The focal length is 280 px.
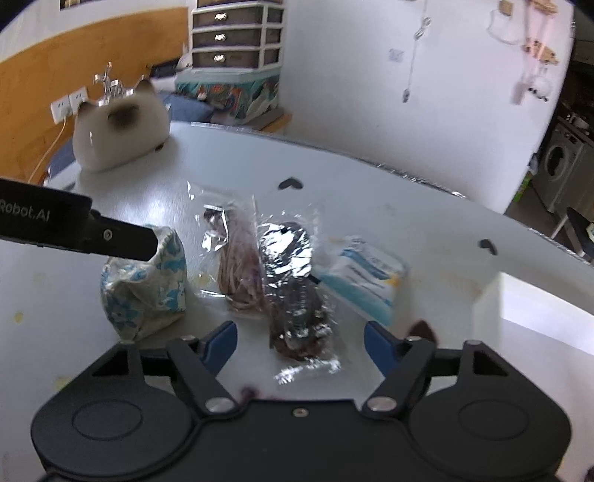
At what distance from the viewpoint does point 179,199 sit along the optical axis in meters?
0.298

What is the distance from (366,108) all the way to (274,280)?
1.071m

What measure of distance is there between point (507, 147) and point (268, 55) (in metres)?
1.033

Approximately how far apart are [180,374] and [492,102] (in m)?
1.208

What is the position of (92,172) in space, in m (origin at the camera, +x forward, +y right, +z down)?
(0.336, -0.342, -0.138)

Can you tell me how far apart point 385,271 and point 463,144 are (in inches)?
41.16

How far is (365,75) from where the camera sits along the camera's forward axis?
0.918 m

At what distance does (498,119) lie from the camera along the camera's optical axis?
78.7cm

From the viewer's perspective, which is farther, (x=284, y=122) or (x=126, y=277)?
(x=284, y=122)

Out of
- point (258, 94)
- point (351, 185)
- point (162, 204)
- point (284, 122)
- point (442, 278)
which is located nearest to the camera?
point (442, 278)

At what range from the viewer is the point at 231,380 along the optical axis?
17.2cm

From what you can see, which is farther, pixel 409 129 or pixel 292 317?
pixel 409 129

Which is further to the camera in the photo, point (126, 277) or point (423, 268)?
point (423, 268)

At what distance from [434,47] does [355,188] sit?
0.898m

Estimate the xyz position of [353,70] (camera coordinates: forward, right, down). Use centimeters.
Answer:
(91.7, 20.2, -75.7)

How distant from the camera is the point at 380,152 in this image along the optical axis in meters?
1.132

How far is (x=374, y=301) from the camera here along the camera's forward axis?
0.192 metres

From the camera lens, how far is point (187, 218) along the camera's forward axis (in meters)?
0.276

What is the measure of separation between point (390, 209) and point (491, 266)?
0.141 m

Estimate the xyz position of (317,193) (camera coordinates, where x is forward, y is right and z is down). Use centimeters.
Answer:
(32.2, 1.6, -7.6)

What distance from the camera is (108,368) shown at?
0.066 meters

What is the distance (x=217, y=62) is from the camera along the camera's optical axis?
848mm

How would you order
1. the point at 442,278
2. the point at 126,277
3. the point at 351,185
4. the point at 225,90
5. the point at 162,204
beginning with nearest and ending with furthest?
the point at 126,277
the point at 442,278
the point at 162,204
the point at 351,185
the point at 225,90
